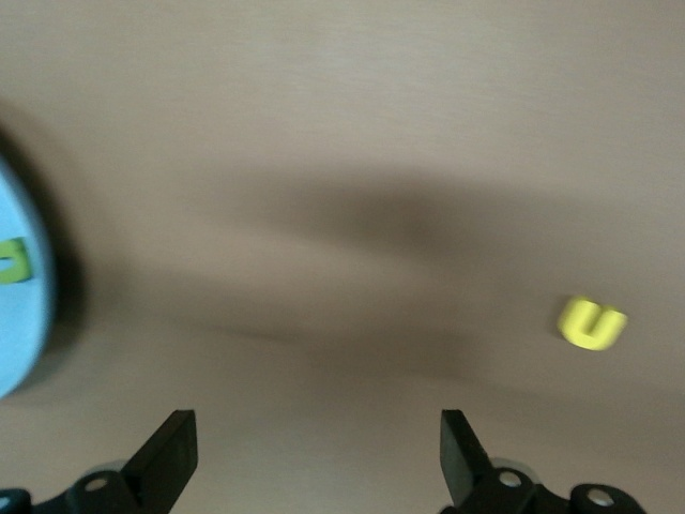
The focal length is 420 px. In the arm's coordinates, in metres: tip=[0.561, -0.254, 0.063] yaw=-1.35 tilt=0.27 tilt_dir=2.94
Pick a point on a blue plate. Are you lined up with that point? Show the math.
Blue plate: at (27, 270)
Spot straight below the gripper: (340, 332)
Gap right in the picture ≈ -0.172 m
Gap up in the picture ≈ 0.039 m
Picture right, in the arm's axes = (cos(yaw), sin(yaw)) = (cos(-1.35), sin(-1.35)) = (0.219, -0.976)
Picture up, in the arm's axes = (-sin(yaw), cos(yaw)) = (0.976, 0.219)
Move = gap right × picture right + gap up × picture up = -0.172 × (0.219, -0.976) + 0.039 × (0.976, 0.219) = (0.000, 0.176) m
Target = tip + move = (0.561, -0.254) + (0.000, 0.176) = (0.561, -0.078) m
Distance to move = √(0.000² + 0.176²) = 0.176 m
Lined up (within 0.02 m)? 0.176 ≥ 0.02, so no
